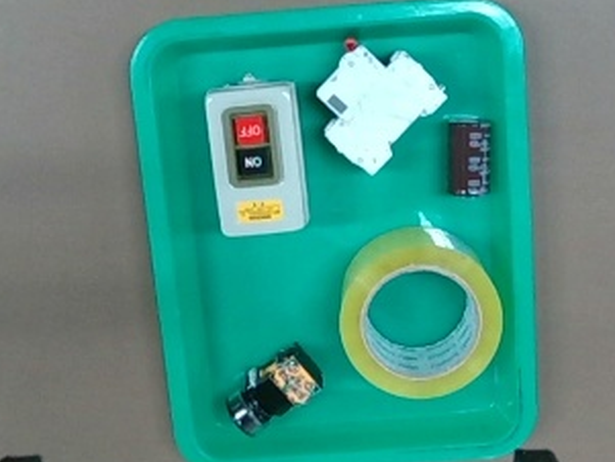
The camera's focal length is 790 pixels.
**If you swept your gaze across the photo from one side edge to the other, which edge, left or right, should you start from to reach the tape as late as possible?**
left

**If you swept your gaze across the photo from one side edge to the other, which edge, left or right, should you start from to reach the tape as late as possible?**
left

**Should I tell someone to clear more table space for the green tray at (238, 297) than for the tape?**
yes

